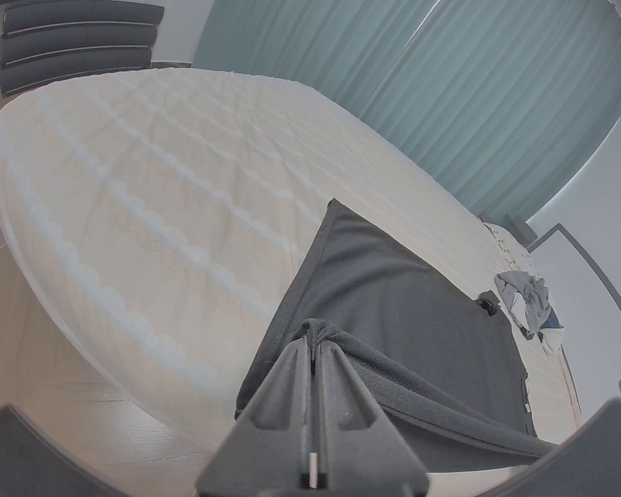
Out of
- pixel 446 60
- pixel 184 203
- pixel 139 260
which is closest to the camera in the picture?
pixel 139 260

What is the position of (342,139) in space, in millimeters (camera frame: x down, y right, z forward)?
(-352, 104, 653)

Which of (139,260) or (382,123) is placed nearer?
(139,260)

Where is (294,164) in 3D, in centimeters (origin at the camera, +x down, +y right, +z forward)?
(-14.9, -2.8, 37.4)

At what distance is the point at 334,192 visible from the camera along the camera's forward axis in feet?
1.26

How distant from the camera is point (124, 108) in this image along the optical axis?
0.23 metres

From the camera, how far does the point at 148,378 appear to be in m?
0.12

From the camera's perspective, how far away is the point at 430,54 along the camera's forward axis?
0.99 meters

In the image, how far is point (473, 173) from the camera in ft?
4.42

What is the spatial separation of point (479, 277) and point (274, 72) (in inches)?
73.25

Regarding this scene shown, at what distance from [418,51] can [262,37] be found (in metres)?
1.17

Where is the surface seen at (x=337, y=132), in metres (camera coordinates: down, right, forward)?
(-0.399, 0.095, 0.689)

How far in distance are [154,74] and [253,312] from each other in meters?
0.52

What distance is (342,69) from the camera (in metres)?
1.24

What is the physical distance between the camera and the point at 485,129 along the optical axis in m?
1.13

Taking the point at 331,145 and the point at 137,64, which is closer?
the point at 331,145

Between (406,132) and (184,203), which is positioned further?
(406,132)

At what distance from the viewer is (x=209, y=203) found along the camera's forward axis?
0.729 ft

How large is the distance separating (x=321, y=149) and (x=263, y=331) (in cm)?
44.8

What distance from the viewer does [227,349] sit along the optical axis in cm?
15.3

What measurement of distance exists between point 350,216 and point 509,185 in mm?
1804

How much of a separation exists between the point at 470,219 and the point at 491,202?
59.2cm

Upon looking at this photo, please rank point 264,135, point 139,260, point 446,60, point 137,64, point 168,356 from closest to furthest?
point 168,356, point 139,260, point 264,135, point 446,60, point 137,64
